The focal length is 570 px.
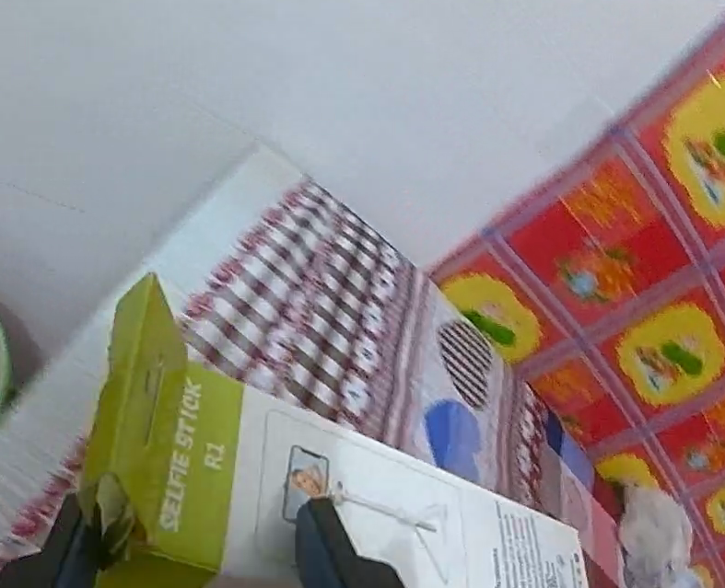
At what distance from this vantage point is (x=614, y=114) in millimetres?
400

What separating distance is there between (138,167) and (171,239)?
22.5cm

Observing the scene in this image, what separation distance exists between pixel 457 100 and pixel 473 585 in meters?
0.362

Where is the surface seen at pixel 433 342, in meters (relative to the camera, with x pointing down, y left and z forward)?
(0.039, -0.059, 0.464)

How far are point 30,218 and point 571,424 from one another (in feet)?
2.140

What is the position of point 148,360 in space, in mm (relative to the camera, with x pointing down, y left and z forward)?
(13, 42, 105)

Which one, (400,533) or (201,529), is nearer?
(201,529)

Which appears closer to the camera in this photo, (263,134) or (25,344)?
(263,134)

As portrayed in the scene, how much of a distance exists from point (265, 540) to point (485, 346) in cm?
42.7

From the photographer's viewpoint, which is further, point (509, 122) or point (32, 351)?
point (32, 351)

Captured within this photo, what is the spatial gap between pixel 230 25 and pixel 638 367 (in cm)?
48.1

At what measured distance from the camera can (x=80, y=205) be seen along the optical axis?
0.546 meters

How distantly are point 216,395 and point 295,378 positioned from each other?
0.205m

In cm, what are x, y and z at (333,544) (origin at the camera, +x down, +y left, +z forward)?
(4.5, 0.4, 9.6)

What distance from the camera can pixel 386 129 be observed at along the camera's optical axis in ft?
1.470

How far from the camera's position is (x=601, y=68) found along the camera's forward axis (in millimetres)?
383

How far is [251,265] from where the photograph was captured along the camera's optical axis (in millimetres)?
358

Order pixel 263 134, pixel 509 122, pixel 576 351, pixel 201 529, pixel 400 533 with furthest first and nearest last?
pixel 576 351
pixel 263 134
pixel 509 122
pixel 400 533
pixel 201 529

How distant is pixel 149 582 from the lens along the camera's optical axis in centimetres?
10.0

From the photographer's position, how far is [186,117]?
0.470m

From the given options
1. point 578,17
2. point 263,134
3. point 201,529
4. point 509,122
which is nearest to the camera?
point 201,529

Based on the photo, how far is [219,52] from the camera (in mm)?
432

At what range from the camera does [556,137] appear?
0.422m
